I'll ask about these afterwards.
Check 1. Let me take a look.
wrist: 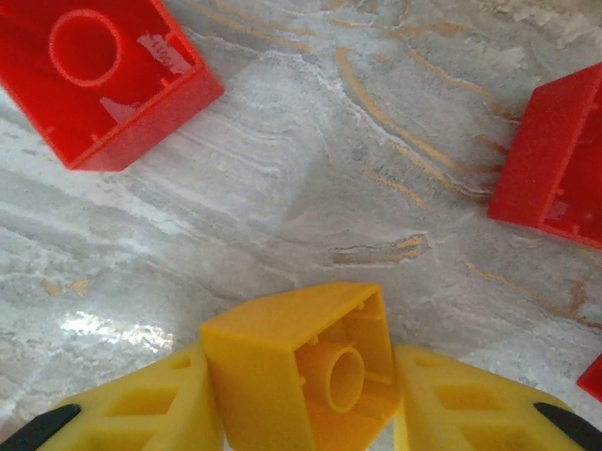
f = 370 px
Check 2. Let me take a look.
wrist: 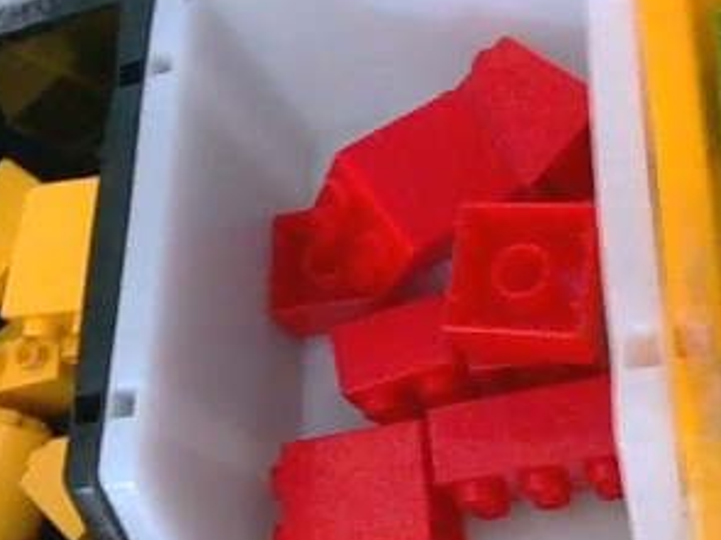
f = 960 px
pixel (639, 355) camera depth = 17.2 centimeters
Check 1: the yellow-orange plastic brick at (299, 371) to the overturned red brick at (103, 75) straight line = 6.6 centimeters
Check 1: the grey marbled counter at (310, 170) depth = 9.0 centimeters
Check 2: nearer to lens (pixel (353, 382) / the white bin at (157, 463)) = The white bin at (157, 463)
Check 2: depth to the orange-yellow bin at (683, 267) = 17.4 centimeters
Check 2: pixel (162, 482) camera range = 21.0 centimeters
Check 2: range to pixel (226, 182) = 25.7 centimeters
